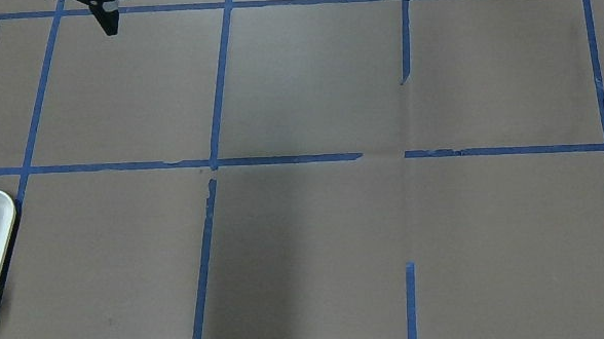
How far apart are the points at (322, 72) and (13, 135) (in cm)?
40.5
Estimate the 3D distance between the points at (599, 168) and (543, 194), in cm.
7.7
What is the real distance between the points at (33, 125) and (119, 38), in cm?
16.1
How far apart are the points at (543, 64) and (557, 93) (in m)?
0.045
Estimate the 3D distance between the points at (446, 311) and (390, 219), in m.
0.127
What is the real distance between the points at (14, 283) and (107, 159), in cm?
17.9
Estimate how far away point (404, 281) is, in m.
0.816
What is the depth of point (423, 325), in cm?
79.5
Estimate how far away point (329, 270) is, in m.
0.829
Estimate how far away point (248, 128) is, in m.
0.907
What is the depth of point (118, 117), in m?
0.933
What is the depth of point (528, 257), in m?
0.824
